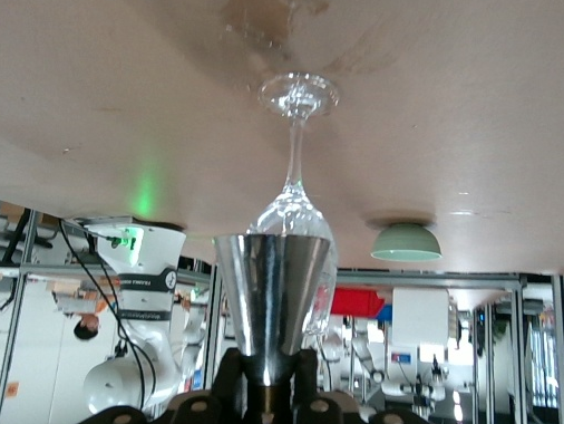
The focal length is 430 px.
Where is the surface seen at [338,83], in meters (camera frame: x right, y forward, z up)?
(0.046, 0.350, 0.103)

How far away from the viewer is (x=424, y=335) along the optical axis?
7.070 feet

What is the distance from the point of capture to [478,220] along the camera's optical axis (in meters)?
0.75

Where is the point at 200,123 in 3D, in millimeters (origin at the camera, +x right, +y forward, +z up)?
(-82, 442, 89)

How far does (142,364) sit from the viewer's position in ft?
2.91

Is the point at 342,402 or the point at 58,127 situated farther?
the point at 58,127

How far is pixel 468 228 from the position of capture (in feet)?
2.68

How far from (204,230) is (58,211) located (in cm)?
30.5

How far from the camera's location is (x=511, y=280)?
188.1 centimetres

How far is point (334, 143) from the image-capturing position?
46.6cm

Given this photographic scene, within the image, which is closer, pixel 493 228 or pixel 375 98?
pixel 375 98

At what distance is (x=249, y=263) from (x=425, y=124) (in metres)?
0.32

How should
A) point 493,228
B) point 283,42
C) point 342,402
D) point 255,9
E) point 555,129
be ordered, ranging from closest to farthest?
point 342,402
point 255,9
point 283,42
point 555,129
point 493,228

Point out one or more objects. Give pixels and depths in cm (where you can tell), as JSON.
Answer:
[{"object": "steel jigger", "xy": [272, 289], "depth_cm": 13.4}, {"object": "clear stemmed glass", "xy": [295, 166]}]

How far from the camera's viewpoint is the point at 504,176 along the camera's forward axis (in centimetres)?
52.8

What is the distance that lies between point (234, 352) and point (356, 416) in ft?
0.17

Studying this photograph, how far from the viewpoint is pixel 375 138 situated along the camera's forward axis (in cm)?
44.9

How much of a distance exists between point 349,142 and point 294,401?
36.5 centimetres
